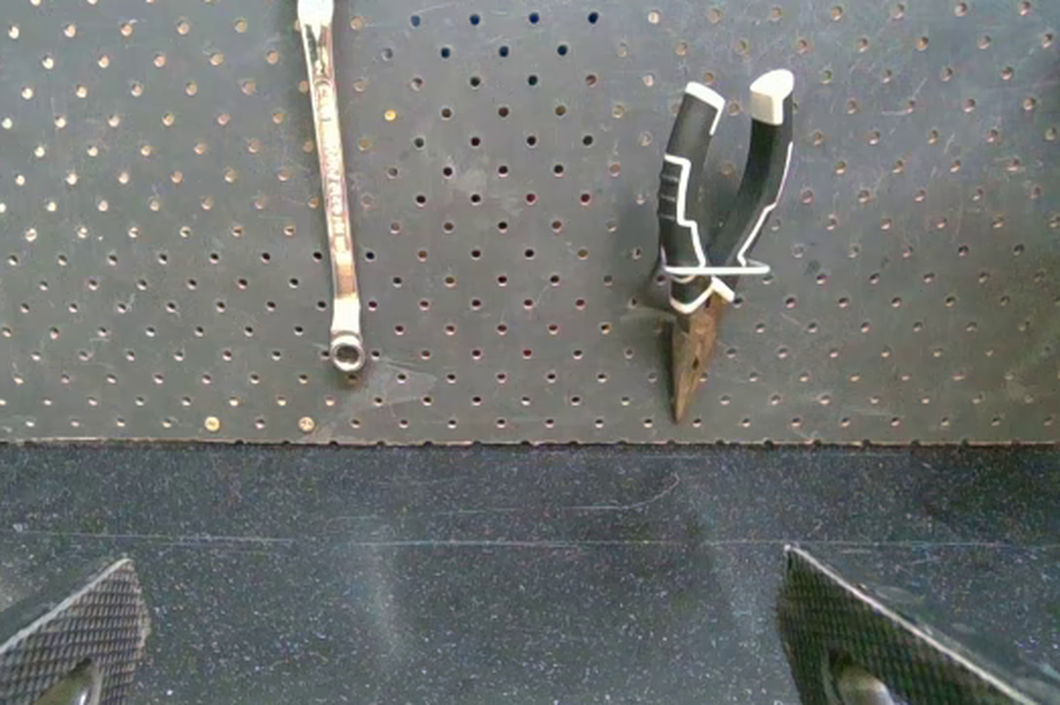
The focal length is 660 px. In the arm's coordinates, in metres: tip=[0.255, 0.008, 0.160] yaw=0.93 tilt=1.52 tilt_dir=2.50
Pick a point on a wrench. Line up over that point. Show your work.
Wrench: pixel (331, 177)
Spot straight below the gripper: below the image
Gap right in the image ~ -0.068 m
Gap up in the image ~ 0.235 m
Image right, in the arm's axes = (cos(yaw), sin(yaw)) = (cos(0.93), sin(0.93)) = (0.598, 0.802)
Image up, in the arm's axes = (-sin(yaw), cos(yaw)) = (-0.802, 0.598)
Move = gap right * image right + gap up * image up = -0.068 * (0.598, 0.802) + 0.235 * (-0.802, 0.598) = (-0.229, 0.086) m
New position = tip + move = (0.255, 0.008) + (-0.229, 0.086) = (0.026, 0.094) m
Length of the move = sqrt((-0.229)**2 + 0.086**2) = 0.245 m
Already lined up (within 0.02 m)? 0.245 >= 0.02, so no
